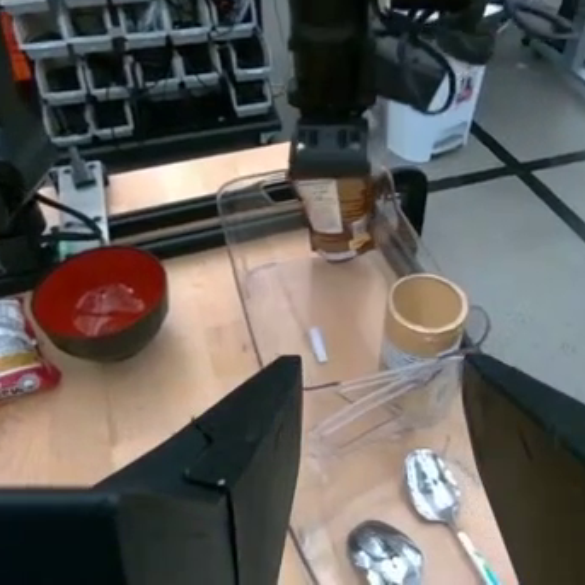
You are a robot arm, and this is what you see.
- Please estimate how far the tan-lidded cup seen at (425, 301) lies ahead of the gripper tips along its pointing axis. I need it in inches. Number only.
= 11.0
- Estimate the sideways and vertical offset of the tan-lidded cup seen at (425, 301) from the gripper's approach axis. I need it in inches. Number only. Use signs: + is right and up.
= [2.4, -3.9]
